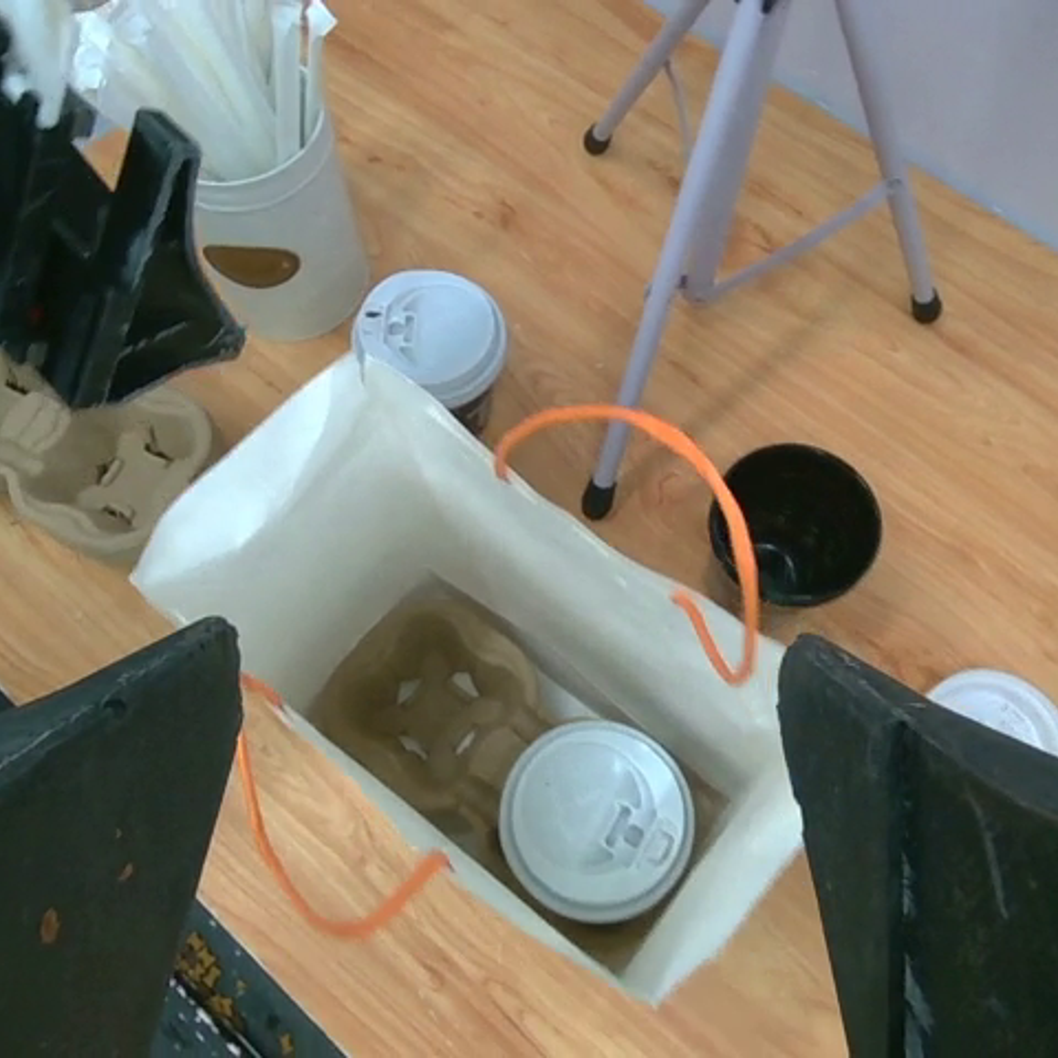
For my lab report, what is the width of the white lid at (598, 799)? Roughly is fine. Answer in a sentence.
The real width of the white lid at (598, 799) is roughly 86 mm.
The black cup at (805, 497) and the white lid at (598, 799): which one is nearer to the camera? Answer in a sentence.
Checking the black cup at (805, 497) against the white lid at (598, 799), the one with less depth is the white lid.
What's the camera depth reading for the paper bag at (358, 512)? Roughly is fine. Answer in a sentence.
The photo places the paper bag at (358, 512) at a depth of 395 mm.
